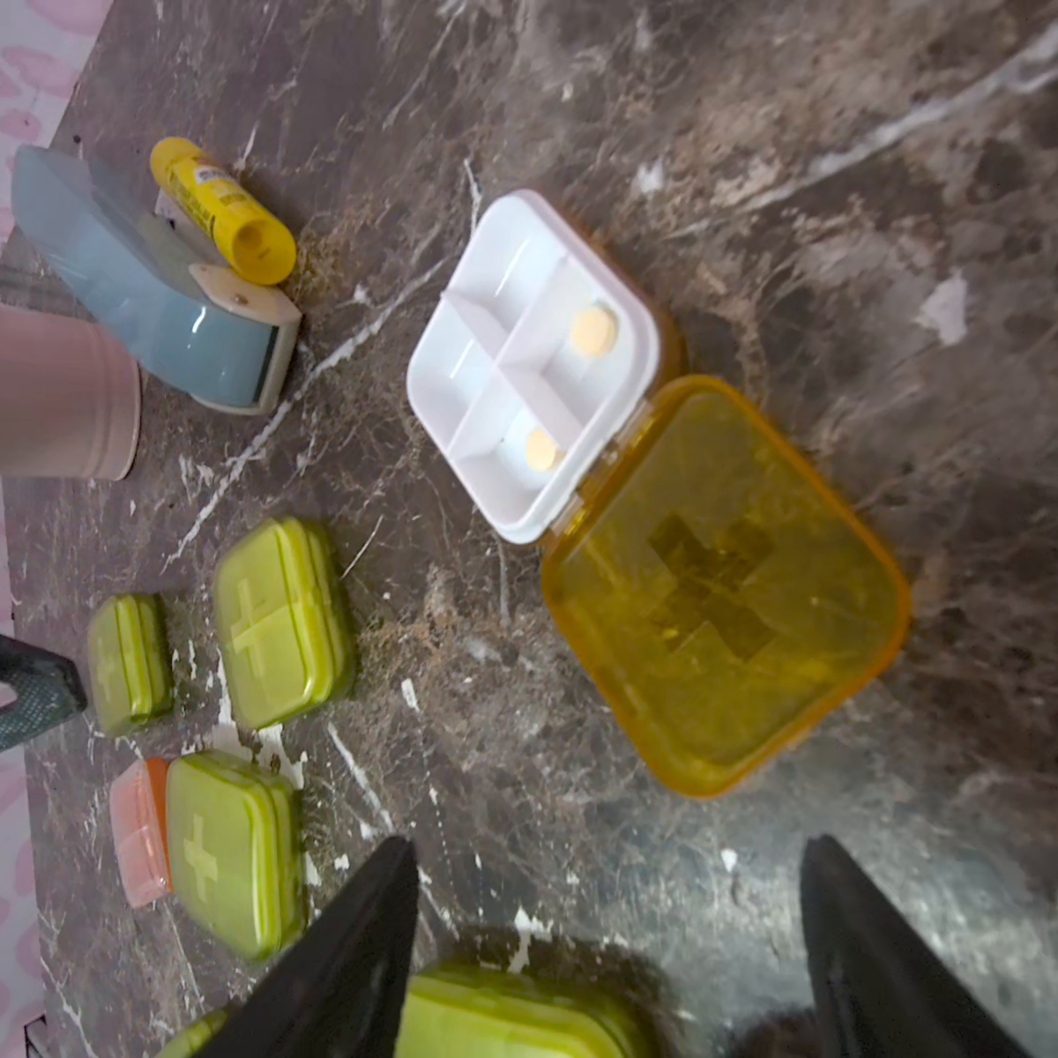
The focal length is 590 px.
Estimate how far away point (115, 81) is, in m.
0.366
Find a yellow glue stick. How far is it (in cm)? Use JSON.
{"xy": [222, 205], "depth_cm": 23.4}
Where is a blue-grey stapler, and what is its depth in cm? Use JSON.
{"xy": [156, 294], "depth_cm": 21.0}
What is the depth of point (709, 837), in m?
0.143
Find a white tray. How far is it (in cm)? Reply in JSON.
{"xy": [532, 358], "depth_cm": 14.7}
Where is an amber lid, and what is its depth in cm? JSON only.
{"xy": [725, 587], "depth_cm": 13.7}
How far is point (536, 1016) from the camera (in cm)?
15.8
